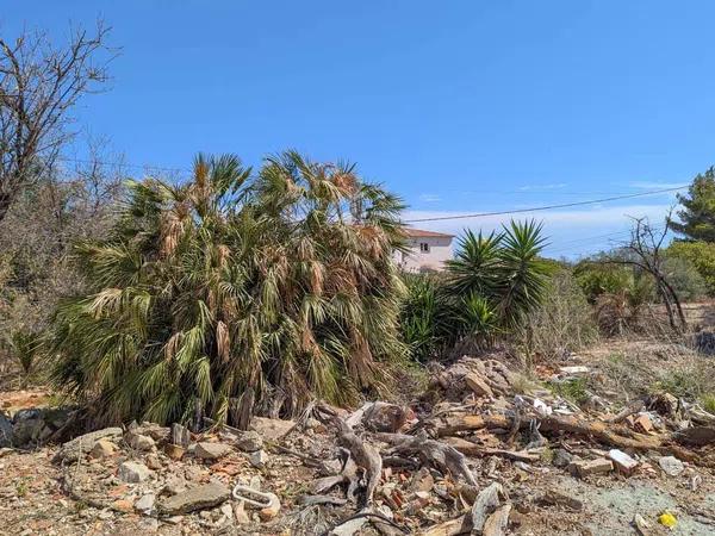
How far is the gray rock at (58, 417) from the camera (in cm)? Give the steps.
Edges: (42, 411), (74, 411)
Actual size ≈ 37.4 cm
Apparent size = 74 - 42 = 32 px
Focal length ≈ 570 px
Distance = focal length · actual size / apparent size = 570 · 37.4 / 32 = 666.2 cm
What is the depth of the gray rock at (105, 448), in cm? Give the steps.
Edges: (91, 449), (116, 449)
Actual size ≈ 23.5 cm
Apparent size = 116 - 91 = 25 px
Distance = focal length · actual size / apparent size = 570 · 23.5 / 25 = 535.8 cm
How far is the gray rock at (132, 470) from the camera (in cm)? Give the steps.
Edges: (117, 472), (150, 472)
Actual size ≈ 28.8 cm
Apparent size = 150 - 117 = 33 px
Distance = focal length · actual size / apparent size = 570 · 28.8 / 33 = 497.5 cm
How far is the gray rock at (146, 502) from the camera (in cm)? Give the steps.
Edges: (134, 503), (155, 503)
Actual size ≈ 16.0 cm
Apparent size = 155 - 134 = 21 px
Distance = focal length · actual size / apparent size = 570 · 16.0 / 21 = 434.3 cm
